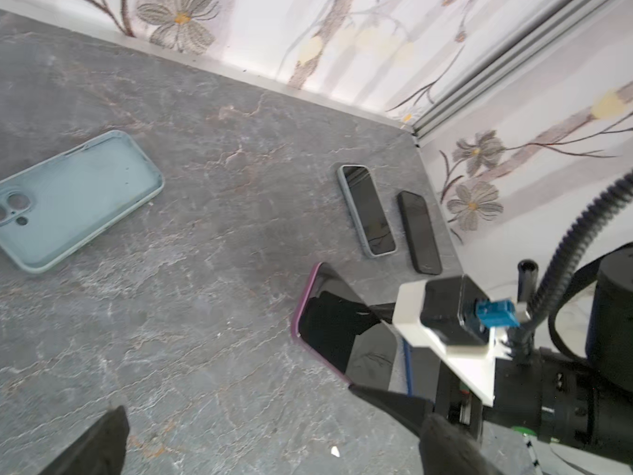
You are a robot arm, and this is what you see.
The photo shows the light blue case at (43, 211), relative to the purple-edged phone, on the left.
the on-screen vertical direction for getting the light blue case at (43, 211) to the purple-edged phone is down
